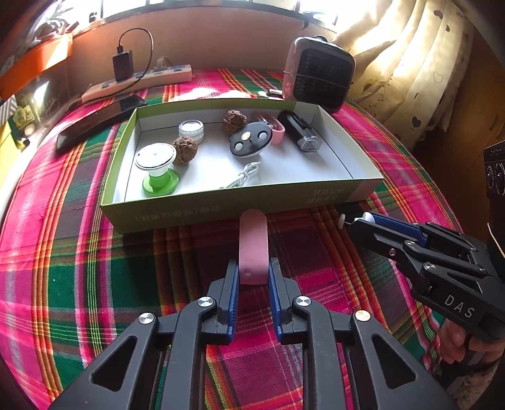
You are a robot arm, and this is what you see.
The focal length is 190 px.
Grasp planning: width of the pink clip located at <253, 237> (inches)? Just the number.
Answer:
0.7
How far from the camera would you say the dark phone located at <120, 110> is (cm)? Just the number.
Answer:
21.3
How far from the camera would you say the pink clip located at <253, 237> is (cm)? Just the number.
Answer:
11.8
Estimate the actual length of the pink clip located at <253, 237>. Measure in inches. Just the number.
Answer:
1.9
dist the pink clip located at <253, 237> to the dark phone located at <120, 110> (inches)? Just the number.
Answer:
11.1
